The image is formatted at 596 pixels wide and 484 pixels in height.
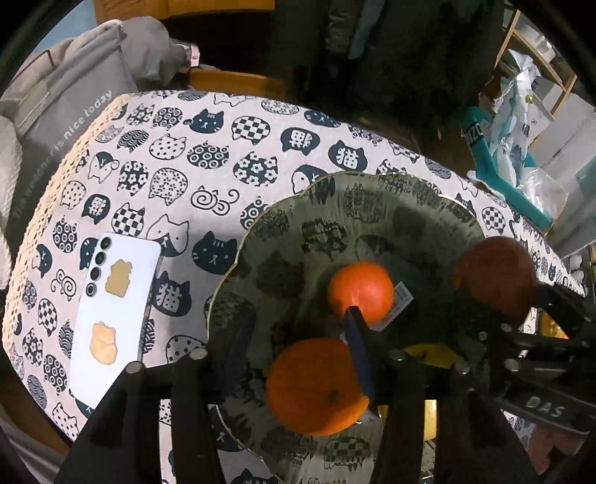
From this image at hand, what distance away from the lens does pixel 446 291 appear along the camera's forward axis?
0.600ft

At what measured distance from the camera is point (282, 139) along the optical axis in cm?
20.6

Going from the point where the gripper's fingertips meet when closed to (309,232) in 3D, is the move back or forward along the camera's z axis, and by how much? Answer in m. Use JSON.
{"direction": "forward", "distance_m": 0.061}

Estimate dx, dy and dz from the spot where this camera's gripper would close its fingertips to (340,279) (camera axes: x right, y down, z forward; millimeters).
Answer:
(28, -17, 13)

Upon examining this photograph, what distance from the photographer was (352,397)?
0.338 feet

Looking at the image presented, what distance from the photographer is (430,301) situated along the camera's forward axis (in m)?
0.180

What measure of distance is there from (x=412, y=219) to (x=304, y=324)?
0.140 m

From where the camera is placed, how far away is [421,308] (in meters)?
0.179

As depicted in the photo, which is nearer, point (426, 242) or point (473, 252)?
point (473, 252)

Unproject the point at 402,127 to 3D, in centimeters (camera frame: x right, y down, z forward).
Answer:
(31.1, -36.4, 54.6)

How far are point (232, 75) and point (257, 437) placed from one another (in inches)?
29.03

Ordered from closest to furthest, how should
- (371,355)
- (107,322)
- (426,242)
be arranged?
(371,355) < (107,322) < (426,242)

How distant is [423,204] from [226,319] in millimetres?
190

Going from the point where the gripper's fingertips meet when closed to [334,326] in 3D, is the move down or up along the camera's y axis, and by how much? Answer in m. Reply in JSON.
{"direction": "down", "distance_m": 0.024}

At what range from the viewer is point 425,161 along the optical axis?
0.218 meters

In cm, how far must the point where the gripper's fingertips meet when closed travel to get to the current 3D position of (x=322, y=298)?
5.2

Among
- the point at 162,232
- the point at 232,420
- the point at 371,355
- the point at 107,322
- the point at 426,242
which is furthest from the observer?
the point at 426,242

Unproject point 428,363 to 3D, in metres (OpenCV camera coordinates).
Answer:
(0.081, 0.069, 0.111)

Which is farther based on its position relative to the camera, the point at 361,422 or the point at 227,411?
the point at 361,422

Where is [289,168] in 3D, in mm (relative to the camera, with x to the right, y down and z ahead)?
(-6, -76, 200)

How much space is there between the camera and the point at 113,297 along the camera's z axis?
138 millimetres

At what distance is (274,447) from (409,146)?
2.311ft

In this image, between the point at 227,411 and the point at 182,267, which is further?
the point at 182,267

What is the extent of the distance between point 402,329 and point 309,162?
0.171m

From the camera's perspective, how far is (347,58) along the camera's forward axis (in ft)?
1.021

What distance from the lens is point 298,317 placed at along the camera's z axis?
17.1 cm

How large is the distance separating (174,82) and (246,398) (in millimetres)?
739
